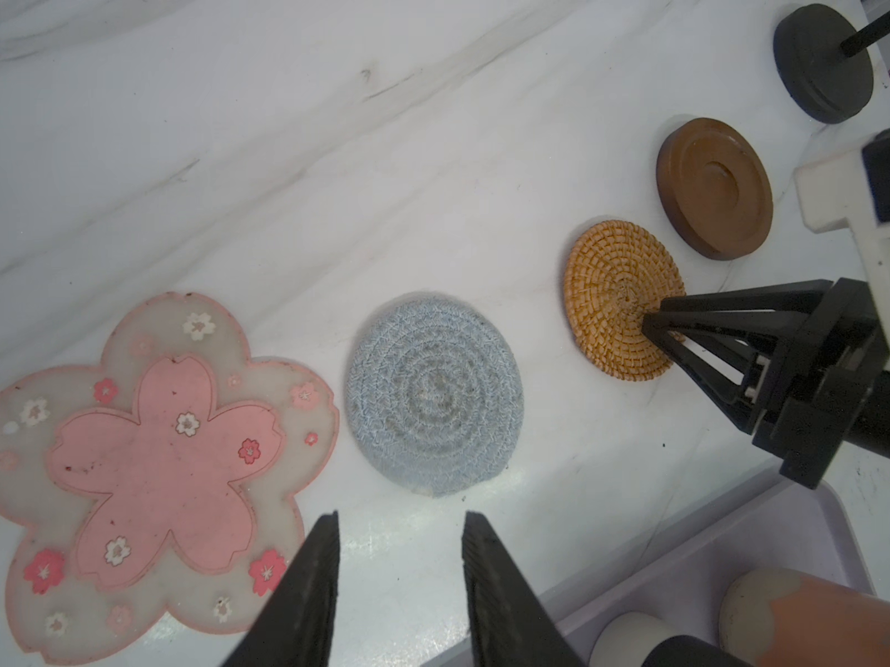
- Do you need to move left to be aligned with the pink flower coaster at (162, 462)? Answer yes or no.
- Yes
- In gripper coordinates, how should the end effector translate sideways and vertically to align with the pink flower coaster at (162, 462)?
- You'd move 0.114 m left and 0.047 m down.
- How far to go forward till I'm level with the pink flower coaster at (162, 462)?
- Estimated 0.069 m.
